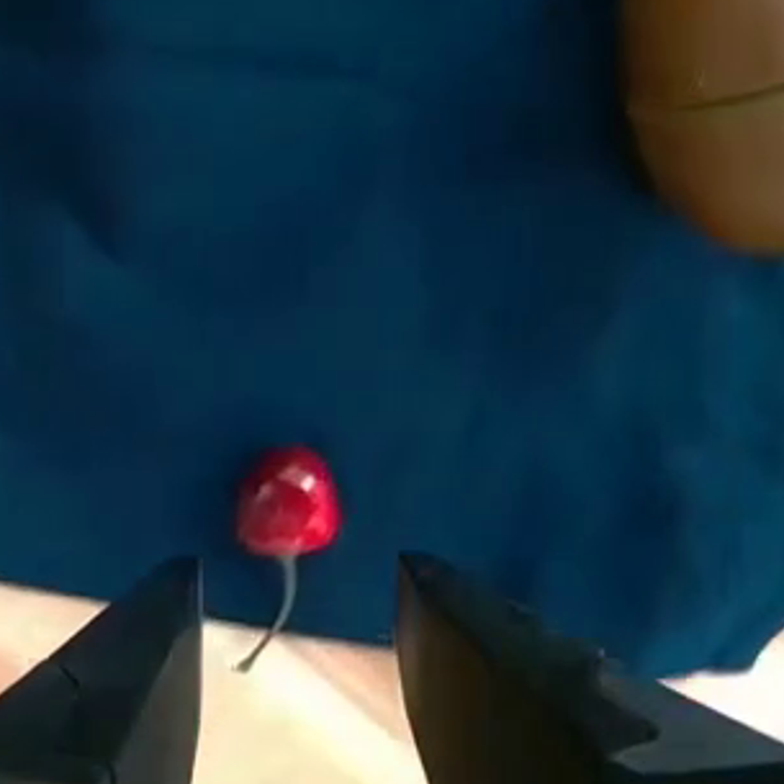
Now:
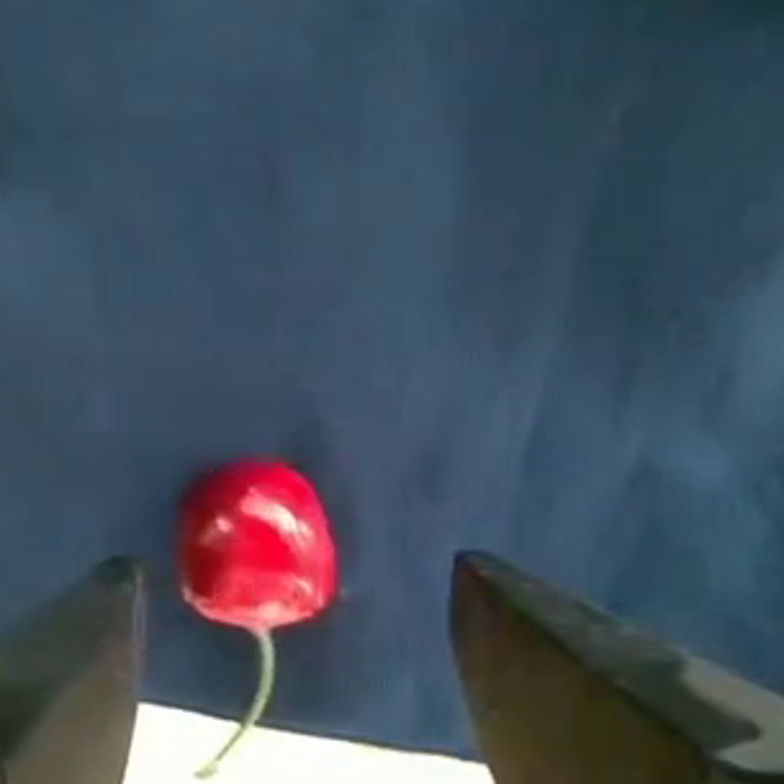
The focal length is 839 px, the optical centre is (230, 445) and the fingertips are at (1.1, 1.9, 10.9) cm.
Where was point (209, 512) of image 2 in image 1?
[255, 480]
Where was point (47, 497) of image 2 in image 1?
[142, 472]
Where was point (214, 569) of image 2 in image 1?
[259, 517]
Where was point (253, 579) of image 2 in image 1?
[285, 523]
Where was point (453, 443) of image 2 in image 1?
[412, 438]
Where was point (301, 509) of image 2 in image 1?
[317, 477]
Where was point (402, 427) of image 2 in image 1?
[379, 426]
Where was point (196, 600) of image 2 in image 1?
[245, 537]
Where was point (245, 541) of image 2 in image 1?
[279, 498]
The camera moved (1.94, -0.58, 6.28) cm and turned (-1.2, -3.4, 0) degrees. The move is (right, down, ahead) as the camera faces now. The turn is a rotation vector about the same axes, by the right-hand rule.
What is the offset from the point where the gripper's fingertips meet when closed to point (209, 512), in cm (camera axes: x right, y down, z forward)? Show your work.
Match in image 1: (255, 480)
Lens distortion: small
With the camera's turn undone = (255, 480) rotated by (1.2, 3.4, 0) degrees = (305, 462)
Parallax in x = 305 − 209 = 96 px
Pixels from centre = 305 − 230 = 75 px
Depth = (focal length × move right − pixels from centre × move ahead) ÷ parallax = (839 × 1.94 − 75 × 6.28) ÷ 96 = (1627.66 − 471) ÷ 96 = 1156.66 ÷ 96 = 12.0 cm
Right of the camera = (x − centre x) × depth ÷ focal length = (209 − 230) × 12.0 ÷ 839 = -0.3 cm
Down from the camera = (y − centre y) × depth ÷ focal length = (512 − 445) × 12.0 ÷ 839 = 1.0 cm
From the fingertips = (right, down, depth) − fingertips = (-0.3, 1.0, 12.0) − (1.1, 1.9, 10.9) = (-1.4, -0.9, 1.1) cm
If I closed now, would that point be between the fingertips? maybe
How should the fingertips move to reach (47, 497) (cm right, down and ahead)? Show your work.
Match in image 1: (142, 472)
Lens distortion: small
With the camera's turn undone = (142, 472) rotated by (1.2, 3.4, 0) degrees = (192, 454)
Parallax in x = 192 − 47 = 145 px
Pixels from centre = 192 − 230 = -38 px
Depth = (focal length × move right − pixels from centre × move ahead) ÷ parallax = (839 × 1.94 − (-38) × 6.28) ÷ 145 = (1627.66 − (-238.64)) ÷ 145 = 1866.3 ÷ 145 = 12.9 cm
Right of the camera = (x − centre x) × depth ÷ focal length = (47 − 230) × 12.9 ÷ 839 = -2.8 cm
Down from the camera = (y − centre y) × depth ÷ focal length = (497 − 445) × 12.9 ÷ 839 = 0.8 cm
From the fingertips = (right, down, depth) − fingertips = (-2.8, 0.8, 12.9) − (1.1, 1.9, 10.9) = (-3.9, -1.1, 2.0) cm
If I closed now, would that point be between the fingertips? no
